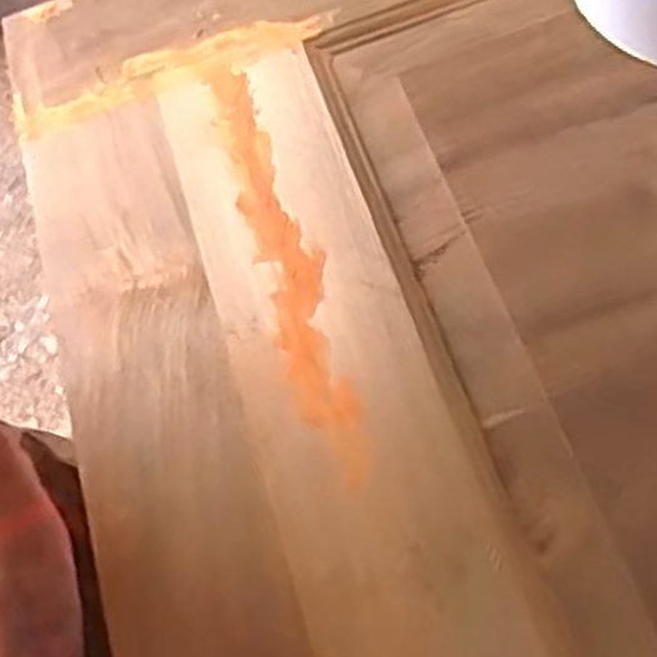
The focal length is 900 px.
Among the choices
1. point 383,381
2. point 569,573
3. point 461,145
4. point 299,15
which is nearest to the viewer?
point 569,573

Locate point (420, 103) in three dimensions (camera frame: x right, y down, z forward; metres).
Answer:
(0.055, -0.136, 0.533)

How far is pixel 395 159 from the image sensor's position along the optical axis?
523mm

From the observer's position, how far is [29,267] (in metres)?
1.575

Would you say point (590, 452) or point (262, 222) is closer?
point (590, 452)

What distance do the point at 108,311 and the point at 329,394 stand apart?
0.135m

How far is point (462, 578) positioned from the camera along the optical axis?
1.395ft

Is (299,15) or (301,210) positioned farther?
(299,15)

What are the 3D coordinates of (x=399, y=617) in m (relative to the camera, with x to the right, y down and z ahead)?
(0.034, 0.130, 0.427)

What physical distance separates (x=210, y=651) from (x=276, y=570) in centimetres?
4.4

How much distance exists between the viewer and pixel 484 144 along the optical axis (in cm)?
50.9

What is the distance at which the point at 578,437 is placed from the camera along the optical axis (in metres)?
0.437

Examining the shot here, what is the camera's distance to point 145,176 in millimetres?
542

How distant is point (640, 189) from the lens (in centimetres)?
47.2

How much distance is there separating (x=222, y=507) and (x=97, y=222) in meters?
0.183

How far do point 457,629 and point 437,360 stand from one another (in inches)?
4.98

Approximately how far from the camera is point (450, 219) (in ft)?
1.629

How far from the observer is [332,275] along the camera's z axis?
0.492m

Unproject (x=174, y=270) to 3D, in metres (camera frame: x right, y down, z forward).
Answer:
(-0.082, -0.033, 0.511)

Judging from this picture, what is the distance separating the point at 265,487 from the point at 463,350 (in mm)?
120

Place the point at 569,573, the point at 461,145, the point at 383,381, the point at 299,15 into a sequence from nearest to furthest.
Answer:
the point at 569,573 → the point at 383,381 → the point at 461,145 → the point at 299,15

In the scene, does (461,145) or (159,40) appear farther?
(159,40)

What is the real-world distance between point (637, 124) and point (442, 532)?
250mm
